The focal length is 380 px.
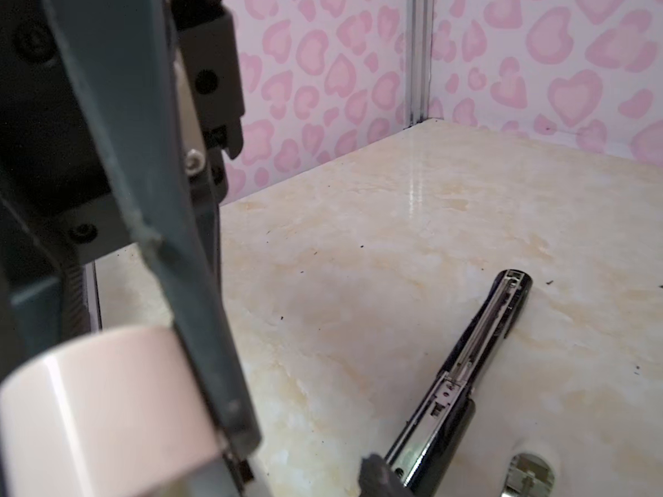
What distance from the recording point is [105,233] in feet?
0.33

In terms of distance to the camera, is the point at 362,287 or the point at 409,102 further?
the point at 409,102

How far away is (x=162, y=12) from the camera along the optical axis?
6.2cm

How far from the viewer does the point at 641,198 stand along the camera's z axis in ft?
1.73

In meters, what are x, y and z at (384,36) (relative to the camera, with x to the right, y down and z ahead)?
(0.094, -0.391, 0.805)

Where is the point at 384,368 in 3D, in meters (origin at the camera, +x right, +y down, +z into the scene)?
(0.043, 0.100, 0.352)

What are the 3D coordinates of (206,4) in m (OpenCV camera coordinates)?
(-0.031, -0.057, 0.091)

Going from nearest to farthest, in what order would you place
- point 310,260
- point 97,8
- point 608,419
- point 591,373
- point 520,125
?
point 97,8
point 608,419
point 591,373
point 310,260
point 520,125

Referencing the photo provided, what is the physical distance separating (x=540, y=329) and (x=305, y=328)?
0.674 ft

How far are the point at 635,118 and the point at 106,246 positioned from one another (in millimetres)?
711

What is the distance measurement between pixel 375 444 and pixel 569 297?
0.765 ft

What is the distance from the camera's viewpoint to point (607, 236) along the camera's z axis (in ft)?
1.56

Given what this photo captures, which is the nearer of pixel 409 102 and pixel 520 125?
pixel 520 125

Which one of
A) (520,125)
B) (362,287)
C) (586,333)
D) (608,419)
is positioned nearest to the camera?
(608,419)

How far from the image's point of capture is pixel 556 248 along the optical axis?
46.7 cm

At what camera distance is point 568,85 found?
66.8 cm

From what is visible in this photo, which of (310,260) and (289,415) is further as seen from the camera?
(310,260)

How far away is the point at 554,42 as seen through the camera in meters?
0.66

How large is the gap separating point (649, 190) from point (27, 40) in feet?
2.08

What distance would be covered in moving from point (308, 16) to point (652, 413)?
681 mm

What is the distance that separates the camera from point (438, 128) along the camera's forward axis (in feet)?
2.61

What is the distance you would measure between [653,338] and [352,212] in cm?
33.0

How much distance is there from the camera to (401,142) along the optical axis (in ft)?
2.50
